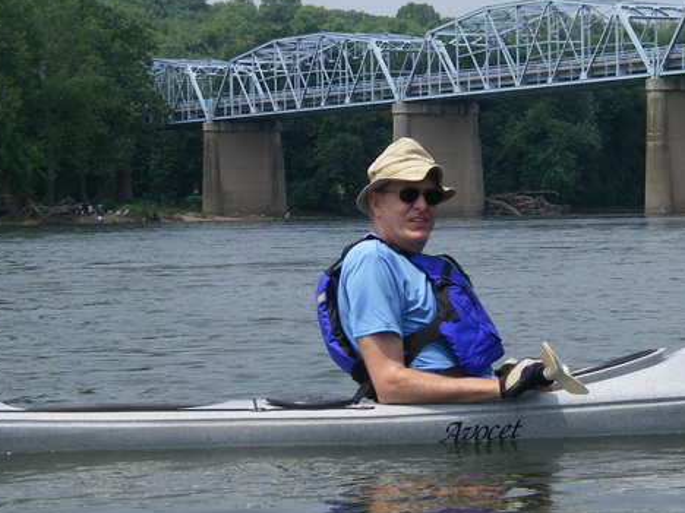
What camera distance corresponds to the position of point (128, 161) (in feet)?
261

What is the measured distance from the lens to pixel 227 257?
32.3m

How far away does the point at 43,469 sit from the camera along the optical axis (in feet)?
24.2

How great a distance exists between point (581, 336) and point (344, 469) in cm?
653

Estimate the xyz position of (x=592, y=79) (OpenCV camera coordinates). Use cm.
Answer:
(1285, -911, 7142)

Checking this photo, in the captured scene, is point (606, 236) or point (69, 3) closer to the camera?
point (606, 236)

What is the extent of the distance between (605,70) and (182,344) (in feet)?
214

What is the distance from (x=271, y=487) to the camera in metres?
6.80

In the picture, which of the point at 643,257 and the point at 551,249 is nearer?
the point at 643,257

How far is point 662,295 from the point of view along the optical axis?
58.9 ft

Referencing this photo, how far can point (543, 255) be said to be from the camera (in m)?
30.0

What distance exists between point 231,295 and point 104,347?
6236 mm

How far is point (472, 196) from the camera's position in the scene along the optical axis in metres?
75.8

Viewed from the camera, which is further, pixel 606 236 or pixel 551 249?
pixel 606 236

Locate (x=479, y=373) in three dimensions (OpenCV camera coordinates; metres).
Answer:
(0.68, 0.58, 6.99)

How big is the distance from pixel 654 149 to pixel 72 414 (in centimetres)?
6148

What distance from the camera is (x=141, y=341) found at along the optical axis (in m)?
13.8

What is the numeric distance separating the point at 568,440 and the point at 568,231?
39.8m

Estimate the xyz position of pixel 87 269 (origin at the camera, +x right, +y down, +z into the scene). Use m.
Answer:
(-4.85, 0.24, 26.95)

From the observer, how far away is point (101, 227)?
61268 mm

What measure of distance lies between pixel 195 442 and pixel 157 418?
0.24m

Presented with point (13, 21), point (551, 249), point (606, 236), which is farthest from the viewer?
point (13, 21)

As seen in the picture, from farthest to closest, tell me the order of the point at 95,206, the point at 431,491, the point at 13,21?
the point at 95,206 → the point at 13,21 → the point at 431,491
